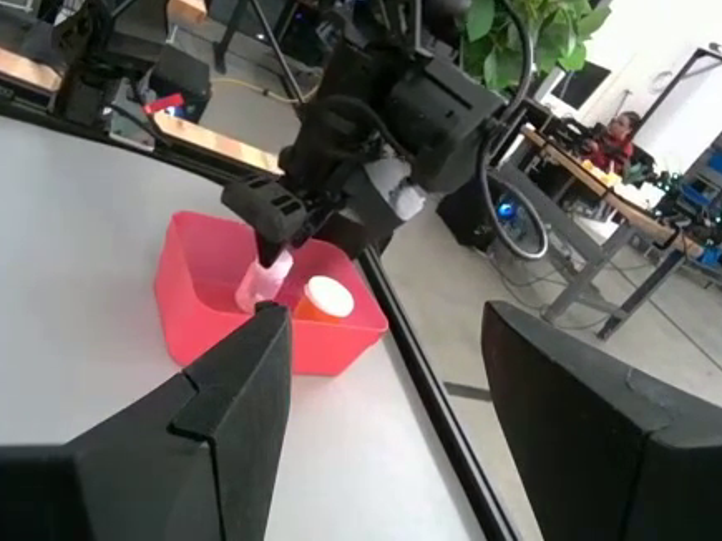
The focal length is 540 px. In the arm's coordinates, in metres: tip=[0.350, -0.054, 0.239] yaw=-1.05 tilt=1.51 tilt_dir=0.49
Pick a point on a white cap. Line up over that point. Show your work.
White cap: at (327, 294)
Going straight down, the gripper lands: below the picture
Gap right in the picture ~ 0.060 m
Gap up in the picture ~ 0.310 m
Picture right, in the arm's axes = (cos(yaw), sin(yaw)) = (cos(-1.05), sin(-1.05)) = (0.498, -0.867)
Picture up, in the arm's axes = (-sin(yaw), cos(yaw)) = (0.867, 0.498)
Move = gap right * picture right + gap up * picture up = 0.060 * (0.498, -0.867) + 0.310 * (0.867, 0.498) = (0.299, 0.102) m
Goal = tip + move = (0.350, -0.054) + (0.299, 0.102) = (0.649, 0.048) m
Distance to move = sqrt(0.299**2 + 0.102**2) = 0.316 m
Lined up to begin with (within 0.02 m)? 0.316 >= 0.02, so no
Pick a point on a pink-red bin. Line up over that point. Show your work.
Pink-red bin: at (209, 244)
Going straight down, the gripper lands: below the picture
Gap right in the picture ~ -0.048 m
Gap up in the picture ~ 0.339 m
Picture right, in the arm's axes = (cos(yaw), sin(yaw)) = (cos(-1.05), sin(-1.05)) = (0.498, -0.867)
Picture up, in the arm's axes = (-sin(yaw), cos(yaw)) = (0.867, 0.498)
Move = gap right * picture right + gap up * picture up = -0.048 * (0.498, -0.867) + 0.339 * (0.867, 0.498) = (0.270, 0.210) m
Goal = tip + move = (0.350, -0.054) + (0.270, 0.210) = (0.620, 0.156) m
Distance to move = sqrt(0.270**2 + 0.210**2) = 0.342 m
Lined up to begin with (within 0.02 m)? 0.342 >= 0.02, so no
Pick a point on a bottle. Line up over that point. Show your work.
Bottle: at (261, 281)
Going straight down, the gripper lands: below the picture
Gap right in the picture ~ 0.004 m
Gap up in the picture ~ 0.304 m
Picture right, in the arm's axes = (cos(yaw), sin(yaw)) = (cos(-1.05), sin(-1.05)) = (0.498, -0.867)
Picture up, in the arm's axes = (-sin(yaw), cos(yaw)) = (0.867, 0.498)
Move = gap right * picture right + gap up * picture up = 0.004 * (0.498, -0.867) + 0.304 * (0.867, 0.498) = (0.266, 0.148) m
Goal = tip + move = (0.350, -0.054) + (0.266, 0.148) = (0.616, 0.094) m
Distance to move = sqrt(0.266**2 + 0.148**2) = 0.304 m
Lined up to begin with (within 0.02 m)? 0.304 >= 0.02, so no
